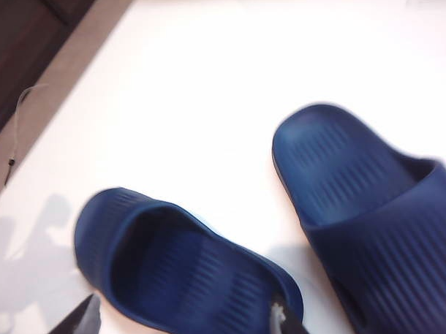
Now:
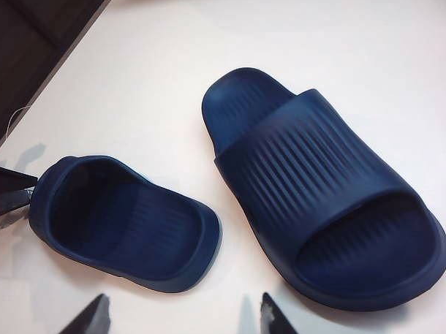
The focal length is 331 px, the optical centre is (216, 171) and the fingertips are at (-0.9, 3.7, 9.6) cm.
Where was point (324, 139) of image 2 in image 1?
out of view
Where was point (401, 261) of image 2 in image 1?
out of view
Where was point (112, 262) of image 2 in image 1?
[176, 329]
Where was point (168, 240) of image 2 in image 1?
[244, 311]
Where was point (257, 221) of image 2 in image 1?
[364, 315]
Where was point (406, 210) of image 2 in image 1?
out of view
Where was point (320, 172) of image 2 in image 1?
out of view
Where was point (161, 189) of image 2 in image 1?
[230, 245]
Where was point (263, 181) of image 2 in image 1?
[384, 280]
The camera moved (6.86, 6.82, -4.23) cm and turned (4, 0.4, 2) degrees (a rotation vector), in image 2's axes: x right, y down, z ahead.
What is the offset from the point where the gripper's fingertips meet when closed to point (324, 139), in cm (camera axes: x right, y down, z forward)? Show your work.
In image 1: out of view, so can't triangulate
Depth ≈ 23.0 cm
Right of the camera = (x - centre x) · depth / focal length = (324 - 216) · 23.0 / 331 = 7.5 cm
Down from the camera = (y - centre y) · depth / focal length = (139 - 171) · 23.0 / 331 = -2.2 cm
From the fingertips = (right, down, depth) - fingertips = (7.5, -2.2, 23.0) - (-0.9, 3.7, 9.6) = (8.4, -5.9, 13.4) cm
Between the fingers? no
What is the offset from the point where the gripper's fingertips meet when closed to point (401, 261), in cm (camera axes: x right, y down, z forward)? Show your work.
In image 1: out of view, so can't triangulate
Depth ≈ 20.7 cm
Right of the camera = (x - centre x) · depth / focal length = (401 - 216) · 20.7 / 331 = 11.6 cm
Down from the camera = (y - centre y) · depth / focal length = (261 - 171) · 20.7 / 331 = 5.6 cm
From the fingertips = (right, down, depth) - fingertips = (11.6, 5.6, 20.7) - (-0.9, 3.7, 9.6) = (12.5, 1.9, 11.1) cm
Between the fingers? no
